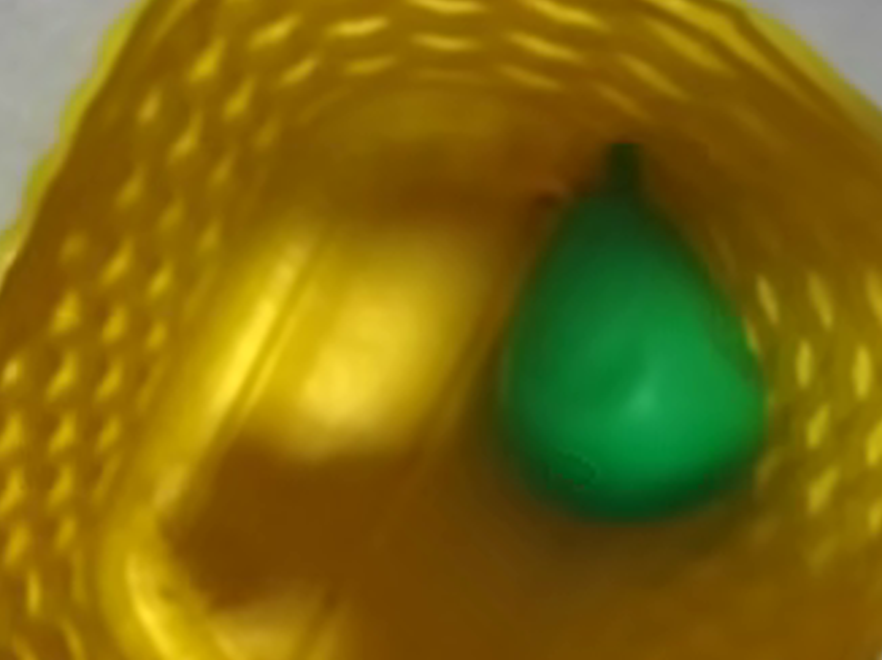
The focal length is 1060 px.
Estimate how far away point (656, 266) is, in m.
0.238
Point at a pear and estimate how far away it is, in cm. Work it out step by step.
Location: (620, 377)
Opposite edges: (541, 251), (694, 509)
Apparent size = √((694 - 541)² + (509 - 251)²) = 300 px
Actual size ≈ 7.3 cm
Distance = focal length · actual size / apparent size = 1060 · 7.3 / 300 = 25.8 cm
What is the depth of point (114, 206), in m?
0.195
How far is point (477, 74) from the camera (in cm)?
23.0
